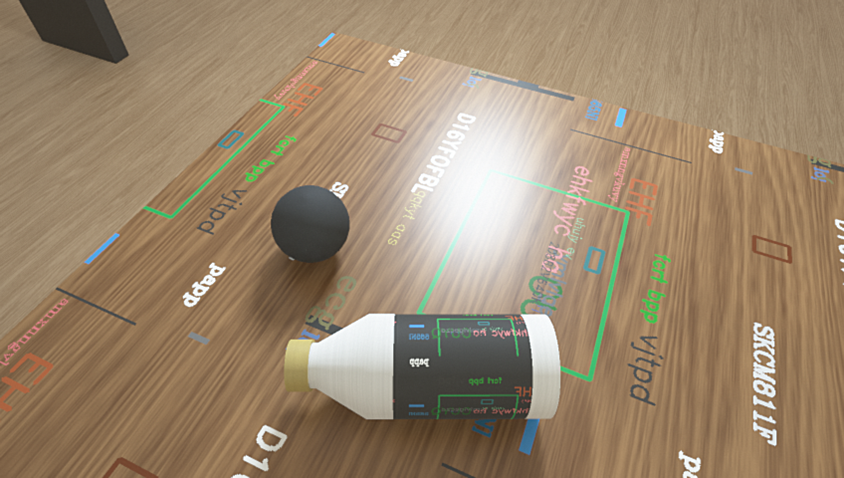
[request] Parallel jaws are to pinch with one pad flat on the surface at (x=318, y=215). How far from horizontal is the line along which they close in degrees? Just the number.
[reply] 55
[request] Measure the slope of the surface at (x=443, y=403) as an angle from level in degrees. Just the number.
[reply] 68
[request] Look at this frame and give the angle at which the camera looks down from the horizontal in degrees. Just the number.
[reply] 50
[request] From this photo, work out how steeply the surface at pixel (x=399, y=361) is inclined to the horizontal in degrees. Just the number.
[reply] 22
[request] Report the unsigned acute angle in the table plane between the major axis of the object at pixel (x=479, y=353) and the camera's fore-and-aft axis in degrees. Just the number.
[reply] 87
